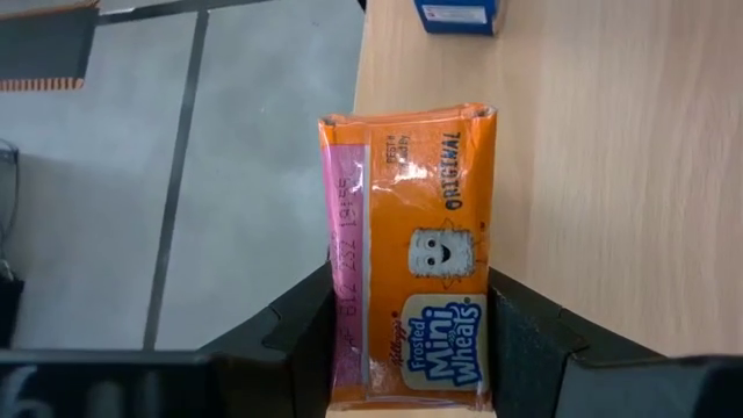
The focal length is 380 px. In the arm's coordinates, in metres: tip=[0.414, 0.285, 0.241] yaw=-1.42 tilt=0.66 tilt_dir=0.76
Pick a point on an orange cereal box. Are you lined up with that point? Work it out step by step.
Orange cereal box: pixel (409, 161)
Going straight down, the gripper lands at: (408, 277)
Gap right in the image ≈ 0.013 m
Gap up in the image ≈ 0.023 m
Image right, in the arm's axes = (cos(yaw), sin(yaw)) = (cos(-1.42), sin(-1.42)) = (0.150, -0.989)
Image up, in the arm's axes = (-sin(yaw), cos(yaw)) = (0.989, 0.150)
Move = gap right × image right + gap up × image up = 0.013 × (0.150, -0.989) + 0.023 × (0.989, 0.150) = (0.025, -0.009) m
New position = tip + move = (0.414, 0.285) + (0.025, -0.009) = (0.439, 0.276) m
Distance to move = √(0.025² + (-0.009)²) = 0.027 m
Lined up (within 0.02 m)? 0.027 ≥ 0.02, so no
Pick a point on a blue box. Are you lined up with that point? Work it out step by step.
Blue box: pixel (468, 21)
Going straight down, the gripper lands at: (408, 277)
Gap right in the image ≈ 0.010 m
Gap up in the image ≈ 0.134 m
Image right, in the arm's axes = (cos(yaw), sin(yaw)) = (cos(-1.42), sin(-1.42)) = (0.150, -0.989)
Image up, in the arm's axes = (-sin(yaw), cos(yaw)) = (0.989, 0.150)
Move = gap right × image right + gap up × image up = 0.010 × (0.150, -0.989) + 0.134 × (0.989, 0.150) = (0.134, 0.010) m
New position = tip + move = (0.414, 0.285) + (0.134, 0.010) = (0.548, 0.295) m
Distance to move = √(0.134² + 0.010²) = 0.134 m
Lined up (within 0.02 m)? 0.134 ≥ 0.02, so no
